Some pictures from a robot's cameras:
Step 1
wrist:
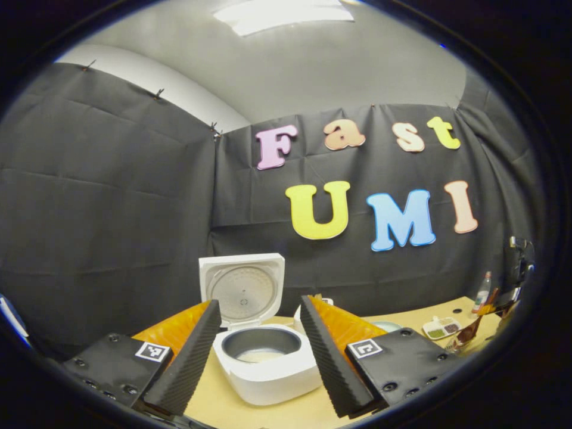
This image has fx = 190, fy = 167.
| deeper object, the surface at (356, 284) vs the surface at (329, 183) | surface at (329, 183) |
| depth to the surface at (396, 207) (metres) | 0.879 |
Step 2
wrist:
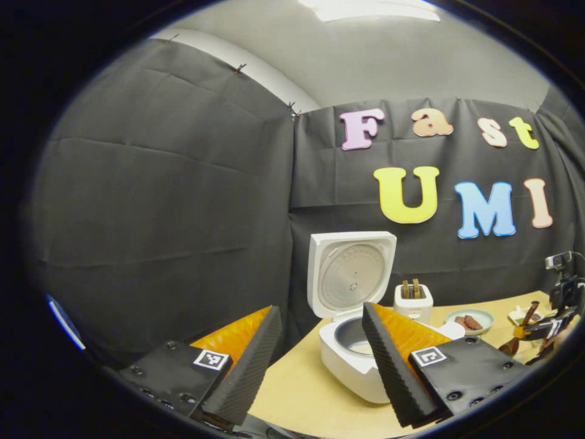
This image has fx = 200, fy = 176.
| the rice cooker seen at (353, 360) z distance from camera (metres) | 0.288 |
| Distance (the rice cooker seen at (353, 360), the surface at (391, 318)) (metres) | 0.324 |
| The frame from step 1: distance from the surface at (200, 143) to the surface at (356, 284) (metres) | 1.473 |
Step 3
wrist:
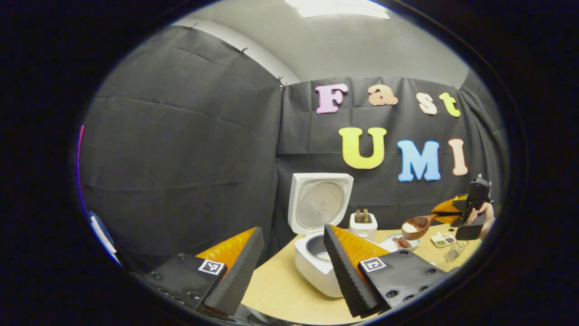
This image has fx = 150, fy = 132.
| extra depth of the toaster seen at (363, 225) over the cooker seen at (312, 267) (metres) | 0.246 |
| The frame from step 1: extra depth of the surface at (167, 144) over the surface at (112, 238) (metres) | 0.367 |
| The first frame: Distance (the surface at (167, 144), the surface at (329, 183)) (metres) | 1.010 |
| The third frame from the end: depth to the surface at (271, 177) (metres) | 1.169 |
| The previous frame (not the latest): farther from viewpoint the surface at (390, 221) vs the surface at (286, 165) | surface at (286, 165) |
